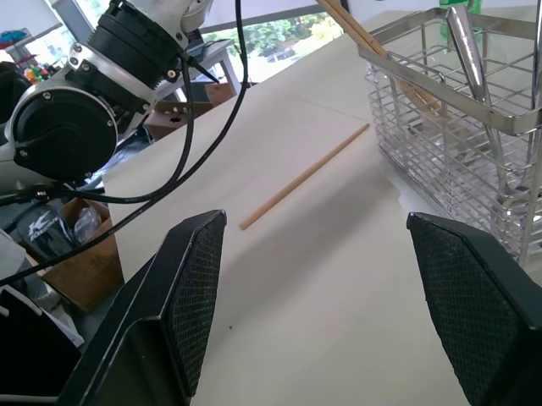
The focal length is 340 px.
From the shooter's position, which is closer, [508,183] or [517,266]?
[517,266]

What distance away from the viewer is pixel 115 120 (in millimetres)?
251

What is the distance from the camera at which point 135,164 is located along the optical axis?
678mm

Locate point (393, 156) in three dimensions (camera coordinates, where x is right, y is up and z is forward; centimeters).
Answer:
(14.3, 5.2, 37.6)

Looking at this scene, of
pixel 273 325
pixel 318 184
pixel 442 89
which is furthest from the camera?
pixel 318 184

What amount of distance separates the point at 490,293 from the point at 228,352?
0.257 meters

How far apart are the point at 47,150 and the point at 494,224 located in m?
0.320

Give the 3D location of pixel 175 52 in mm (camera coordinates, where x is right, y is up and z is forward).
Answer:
(-71, 117, 259)

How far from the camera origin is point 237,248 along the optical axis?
14.77 inches

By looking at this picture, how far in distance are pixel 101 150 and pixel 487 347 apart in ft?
0.832

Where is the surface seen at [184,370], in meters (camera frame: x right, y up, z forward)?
(-0.016, -0.032, 0.064)

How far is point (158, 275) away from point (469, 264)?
0.063 metres

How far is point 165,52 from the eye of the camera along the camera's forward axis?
9.97 inches

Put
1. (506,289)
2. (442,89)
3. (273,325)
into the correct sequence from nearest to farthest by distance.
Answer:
(506,289) < (442,89) < (273,325)

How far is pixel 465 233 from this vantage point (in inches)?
2.93

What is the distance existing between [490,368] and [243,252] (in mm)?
313

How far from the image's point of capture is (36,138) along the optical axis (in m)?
0.222

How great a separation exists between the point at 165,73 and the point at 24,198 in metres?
0.145

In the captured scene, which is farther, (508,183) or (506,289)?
(508,183)

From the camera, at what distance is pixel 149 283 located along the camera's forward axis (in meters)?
0.063

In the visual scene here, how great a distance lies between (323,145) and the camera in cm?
47.4

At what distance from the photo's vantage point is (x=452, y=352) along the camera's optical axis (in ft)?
0.247

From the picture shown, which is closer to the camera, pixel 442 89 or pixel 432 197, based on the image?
pixel 442 89
